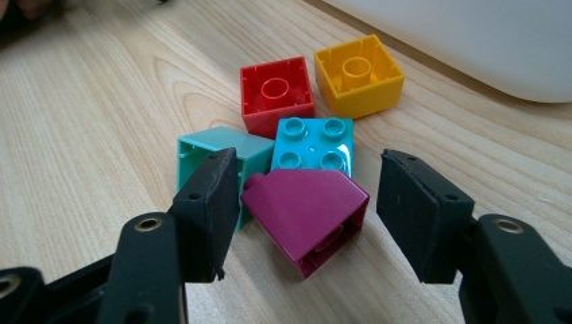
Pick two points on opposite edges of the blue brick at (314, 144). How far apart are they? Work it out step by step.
Real size: about 3.1 cm
Endpoints: (275, 141), (353, 148)
Apparent size = sqrt((353 - 275)^2 + (148 - 141)^2) = 78 px
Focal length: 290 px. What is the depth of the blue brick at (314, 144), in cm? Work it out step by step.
Distance = focal length * real size / apparent size = 290 * 3.1 / 78 = 11.5 cm
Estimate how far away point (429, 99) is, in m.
0.146
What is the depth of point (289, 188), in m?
0.097
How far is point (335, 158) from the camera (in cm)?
11.2
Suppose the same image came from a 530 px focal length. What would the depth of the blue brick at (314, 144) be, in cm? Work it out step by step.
Distance = focal length * real size / apparent size = 530 * 3.1 / 78 = 21.1 cm
